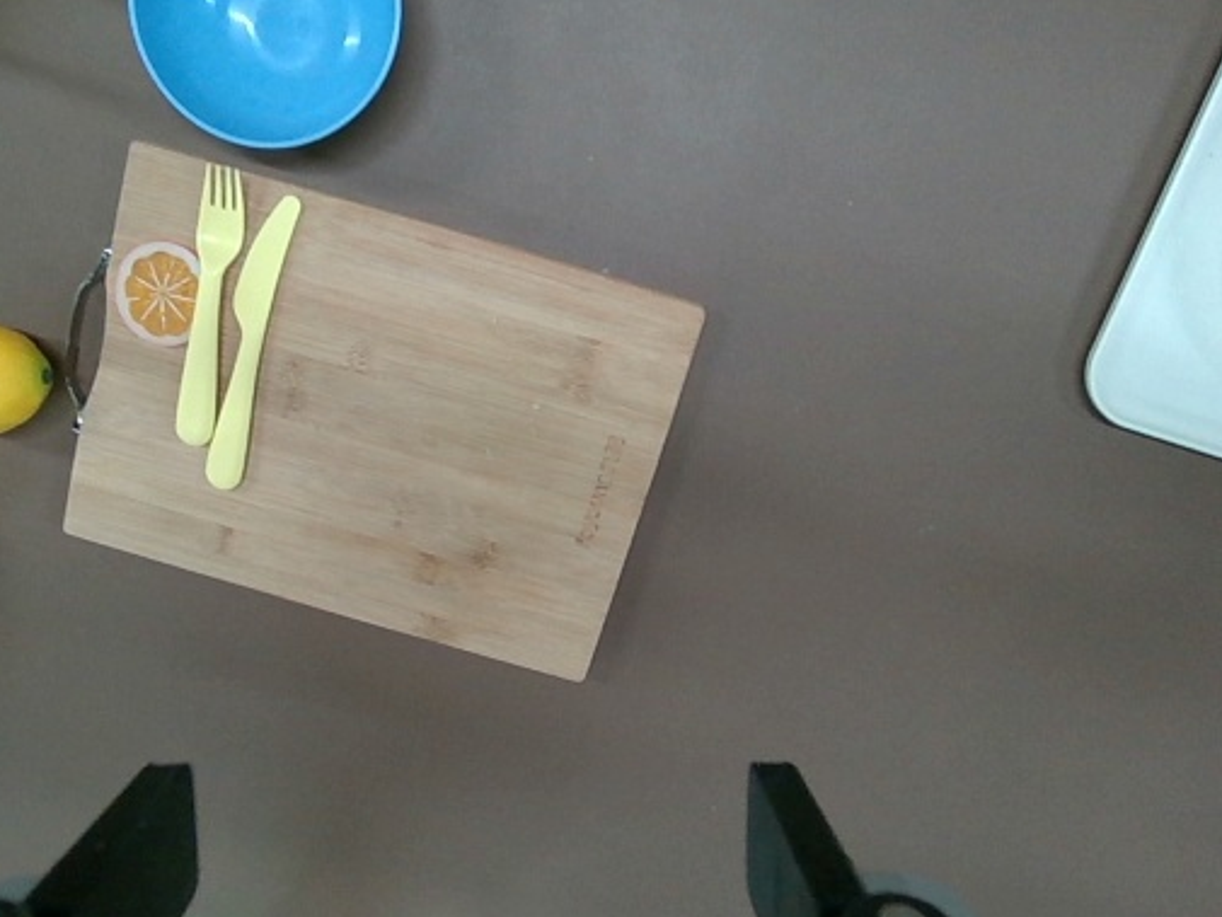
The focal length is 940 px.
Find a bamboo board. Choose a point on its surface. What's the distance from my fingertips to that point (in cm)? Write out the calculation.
Where the fingertips would meet: pixel (474, 783), depth ≈ 16.4 cm
Bamboo board: pixel (388, 434), depth ≈ 54.6 cm
Forward = object depth − fingertip depth = 54.6 − 16.4 = 38.2 cm
Right of the fingertips ≈ -7.4 cm
Down from the fingertips ≈ -5.9 cm
Straight-line distance = √(forward² + right² + down²) = √(38.2² + (-7.4)² + (-5.9)²) = 39.4 cm
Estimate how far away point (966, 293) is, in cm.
52.3
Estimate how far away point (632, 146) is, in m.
0.514
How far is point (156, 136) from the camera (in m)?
0.524
